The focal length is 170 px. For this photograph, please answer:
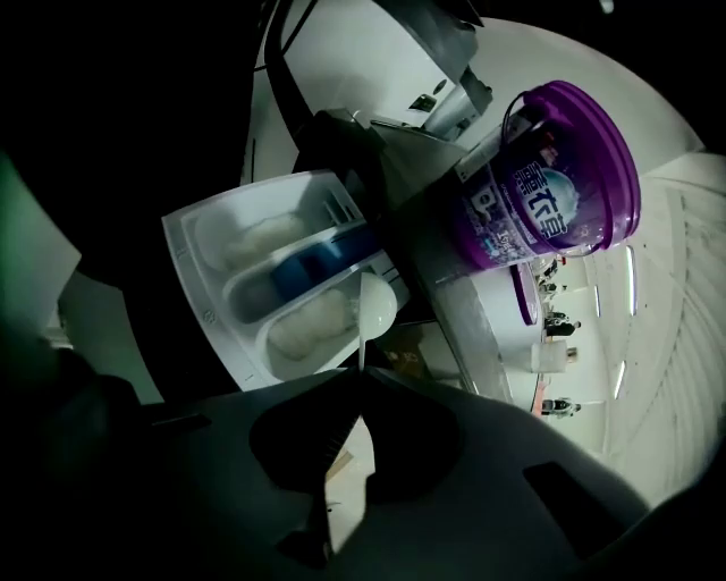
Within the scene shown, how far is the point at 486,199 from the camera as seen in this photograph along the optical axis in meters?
0.124

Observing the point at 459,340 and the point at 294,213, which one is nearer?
the point at 459,340

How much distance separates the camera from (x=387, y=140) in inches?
5.88

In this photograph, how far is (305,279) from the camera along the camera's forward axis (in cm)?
13.1

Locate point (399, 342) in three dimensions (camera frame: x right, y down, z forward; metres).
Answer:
(0.035, 0.056, 0.161)

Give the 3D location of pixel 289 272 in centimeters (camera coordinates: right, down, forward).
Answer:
(-5.9, -0.9, 12.8)

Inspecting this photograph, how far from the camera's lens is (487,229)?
0.447 ft

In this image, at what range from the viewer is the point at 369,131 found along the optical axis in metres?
0.132

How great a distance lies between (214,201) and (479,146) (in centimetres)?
23.5

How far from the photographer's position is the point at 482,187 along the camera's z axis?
0.122m

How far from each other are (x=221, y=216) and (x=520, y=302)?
431mm

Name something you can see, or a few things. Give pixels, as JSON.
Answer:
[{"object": "white detergent drawer", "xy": [216, 312]}, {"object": "white scoop", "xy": [374, 306]}]

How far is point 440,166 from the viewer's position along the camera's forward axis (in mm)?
196

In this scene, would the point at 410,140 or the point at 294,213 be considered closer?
the point at 294,213

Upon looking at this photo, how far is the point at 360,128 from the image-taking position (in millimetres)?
127

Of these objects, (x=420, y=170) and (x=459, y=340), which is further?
(x=420, y=170)

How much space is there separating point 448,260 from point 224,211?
0.189 m
